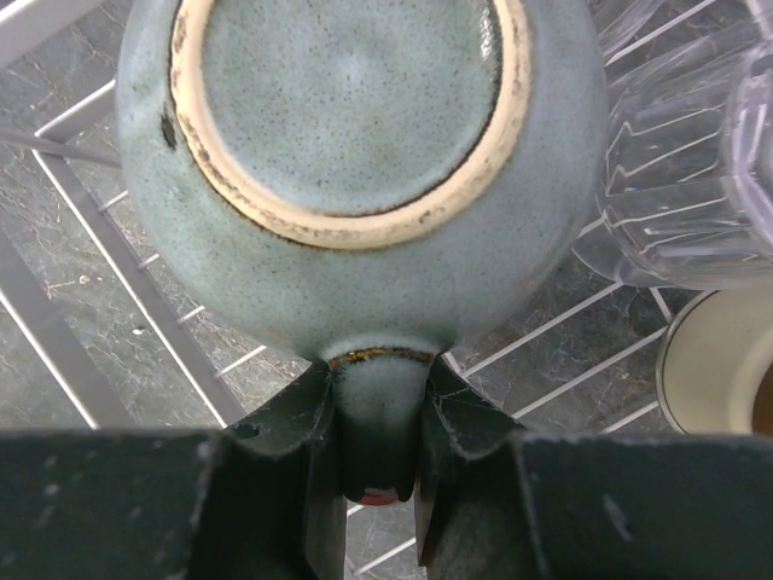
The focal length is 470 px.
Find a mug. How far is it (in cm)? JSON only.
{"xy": [360, 175], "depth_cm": 6.9}
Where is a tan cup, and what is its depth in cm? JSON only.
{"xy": [715, 363], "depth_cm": 16.1}
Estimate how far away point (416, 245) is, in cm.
7.1
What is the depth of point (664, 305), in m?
0.234
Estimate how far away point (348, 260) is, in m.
0.071
